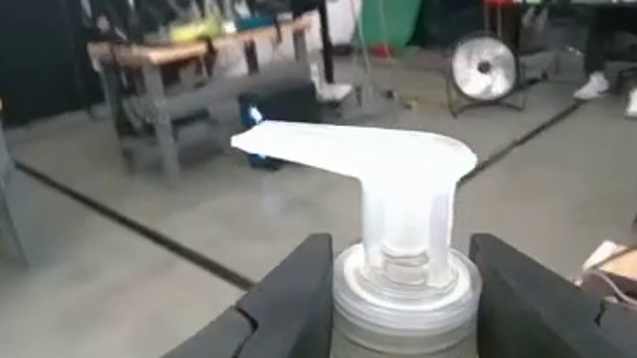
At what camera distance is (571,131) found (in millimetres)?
3664

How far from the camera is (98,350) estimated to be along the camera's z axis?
2.093m

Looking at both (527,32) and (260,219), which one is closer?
(260,219)

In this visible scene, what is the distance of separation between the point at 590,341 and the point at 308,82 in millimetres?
3603

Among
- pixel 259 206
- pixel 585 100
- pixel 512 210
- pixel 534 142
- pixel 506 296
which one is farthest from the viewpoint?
pixel 585 100

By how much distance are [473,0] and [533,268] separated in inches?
214.98

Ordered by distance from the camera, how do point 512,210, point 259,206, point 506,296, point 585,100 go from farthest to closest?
1. point 585,100
2. point 259,206
3. point 512,210
4. point 506,296

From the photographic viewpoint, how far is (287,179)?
3.432 m

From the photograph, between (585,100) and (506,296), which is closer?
(506,296)

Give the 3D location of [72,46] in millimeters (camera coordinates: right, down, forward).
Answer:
(-1967, -1067, 4622)

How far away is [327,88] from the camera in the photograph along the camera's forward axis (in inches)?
175.47

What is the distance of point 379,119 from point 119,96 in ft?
6.081

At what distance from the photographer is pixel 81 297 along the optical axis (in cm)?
243.7

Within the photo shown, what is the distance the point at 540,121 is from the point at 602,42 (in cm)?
89.7

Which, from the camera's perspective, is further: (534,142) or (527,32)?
(527,32)

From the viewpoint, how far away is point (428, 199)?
8.8cm

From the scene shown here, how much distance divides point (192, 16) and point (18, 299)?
75.47 inches

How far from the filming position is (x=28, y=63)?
14.583 ft

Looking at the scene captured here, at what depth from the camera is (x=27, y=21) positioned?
171.68 inches

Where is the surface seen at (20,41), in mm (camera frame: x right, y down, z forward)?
(-2242, -1042, 4354)

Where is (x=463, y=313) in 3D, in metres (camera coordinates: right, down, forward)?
(0.024, 0.022, 0.091)

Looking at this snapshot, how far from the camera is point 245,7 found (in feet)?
12.138

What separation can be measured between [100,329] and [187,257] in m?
0.558
